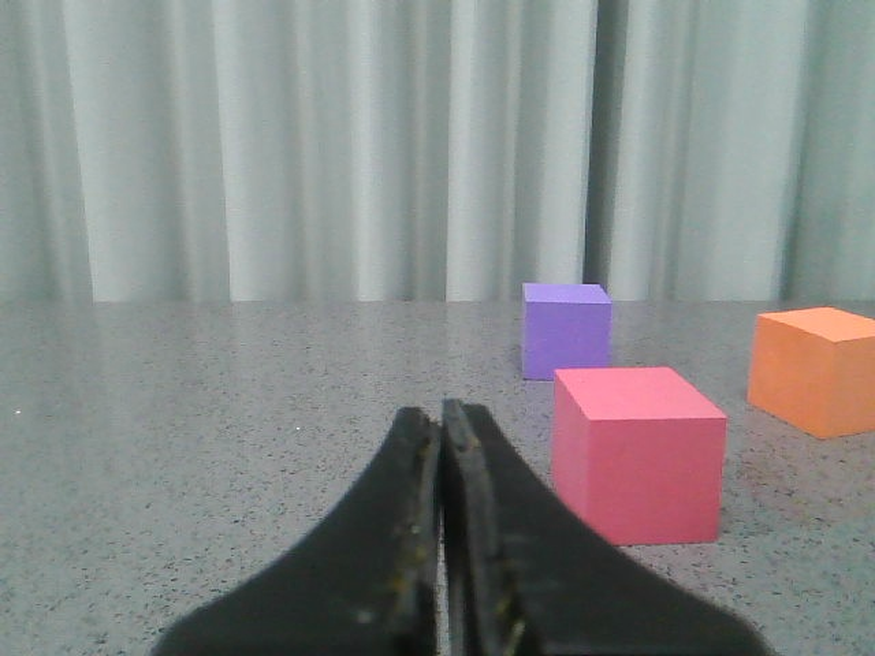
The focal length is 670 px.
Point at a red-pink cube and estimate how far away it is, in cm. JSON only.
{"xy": [639, 438], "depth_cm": 28.5}
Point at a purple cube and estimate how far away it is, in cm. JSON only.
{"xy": [566, 317], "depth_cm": 47.9}
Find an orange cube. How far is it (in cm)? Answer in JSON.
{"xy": [812, 362], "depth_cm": 40.1}
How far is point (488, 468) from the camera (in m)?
0.088
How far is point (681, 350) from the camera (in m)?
0.555
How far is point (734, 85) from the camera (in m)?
0.683
